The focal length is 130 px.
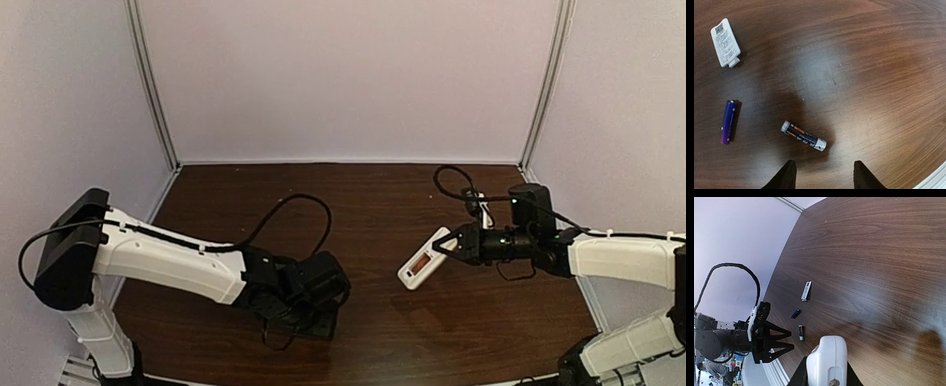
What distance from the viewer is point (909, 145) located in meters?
0.140

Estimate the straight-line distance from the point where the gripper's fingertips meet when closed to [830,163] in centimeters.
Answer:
3.4

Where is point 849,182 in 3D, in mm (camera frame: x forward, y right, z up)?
(128, 29, -95)

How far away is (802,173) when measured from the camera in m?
0.120

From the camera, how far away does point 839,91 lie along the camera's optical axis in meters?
0.122

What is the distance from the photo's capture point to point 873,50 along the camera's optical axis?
12.7 cm

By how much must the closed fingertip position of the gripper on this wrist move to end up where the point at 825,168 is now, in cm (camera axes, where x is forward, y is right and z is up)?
(3.0, 0.1, -1.9)

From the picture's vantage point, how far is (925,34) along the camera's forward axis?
14.0 cm

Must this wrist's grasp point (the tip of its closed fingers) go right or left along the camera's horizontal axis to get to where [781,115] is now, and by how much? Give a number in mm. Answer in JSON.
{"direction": "left", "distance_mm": 39}

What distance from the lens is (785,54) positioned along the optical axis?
0.113 meters

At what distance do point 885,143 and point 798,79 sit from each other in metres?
0.116

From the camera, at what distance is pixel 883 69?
0.129 meters

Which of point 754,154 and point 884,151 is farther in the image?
point 884,151

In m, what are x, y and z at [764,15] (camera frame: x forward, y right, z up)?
(0.108, -0.059, 0.084)

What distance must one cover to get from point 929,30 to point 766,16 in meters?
0.227

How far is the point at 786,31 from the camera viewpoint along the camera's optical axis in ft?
0.369

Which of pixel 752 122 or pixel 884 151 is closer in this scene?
pixel 752 122

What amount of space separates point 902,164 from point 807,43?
0.186m

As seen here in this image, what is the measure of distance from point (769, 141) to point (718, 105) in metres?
0.065

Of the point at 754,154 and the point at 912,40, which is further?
the point at 912,40

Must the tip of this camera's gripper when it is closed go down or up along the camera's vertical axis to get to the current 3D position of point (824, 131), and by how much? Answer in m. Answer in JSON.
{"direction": "up", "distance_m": 0.022}

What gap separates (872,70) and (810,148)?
0.324ft

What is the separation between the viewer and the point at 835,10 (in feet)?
0.390

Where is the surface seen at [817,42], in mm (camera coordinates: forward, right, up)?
(118, -5, 52)

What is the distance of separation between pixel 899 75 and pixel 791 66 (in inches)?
4.60
